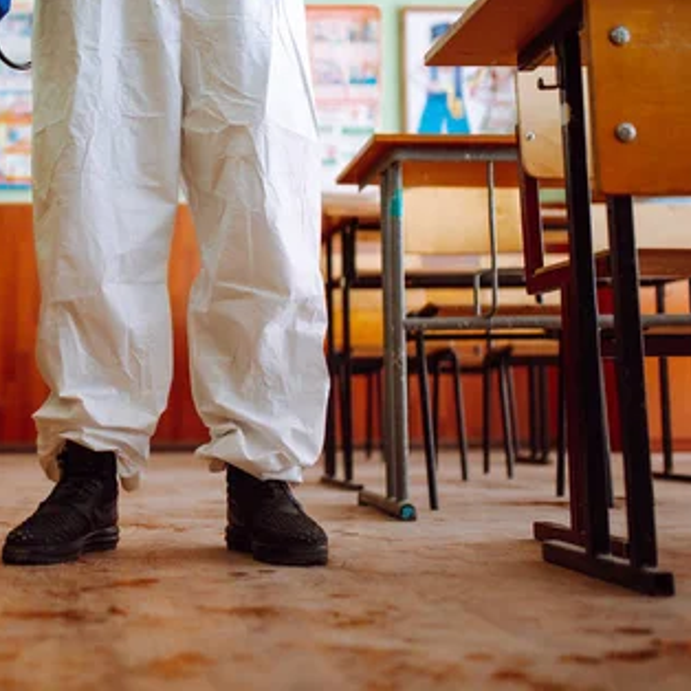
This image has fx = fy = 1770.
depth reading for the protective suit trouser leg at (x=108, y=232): 233 centimetres
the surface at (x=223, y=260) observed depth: 235 centimetres
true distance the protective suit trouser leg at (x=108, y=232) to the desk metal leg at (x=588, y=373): 64 centimetres
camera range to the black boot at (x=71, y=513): 228 centimetres
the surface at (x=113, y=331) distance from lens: 232 centimetres
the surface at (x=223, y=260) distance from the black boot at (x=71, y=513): 39 centimetres
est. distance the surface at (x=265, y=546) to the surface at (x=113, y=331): 34 centimetres
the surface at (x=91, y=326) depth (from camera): 233 centimetres
